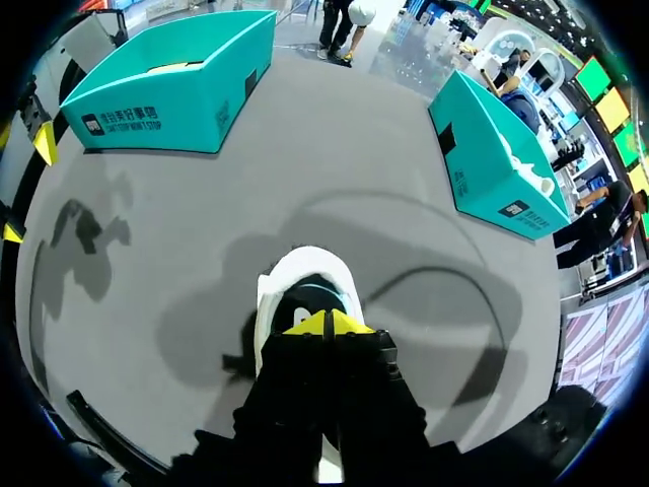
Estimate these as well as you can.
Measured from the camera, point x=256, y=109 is 306 millimetres away.
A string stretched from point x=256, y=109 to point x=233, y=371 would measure 382 millimetres.
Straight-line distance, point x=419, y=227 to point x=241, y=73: 354 millimetres.
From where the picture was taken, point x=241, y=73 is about 235 millimetres away.
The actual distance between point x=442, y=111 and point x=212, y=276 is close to 523 millimetres.
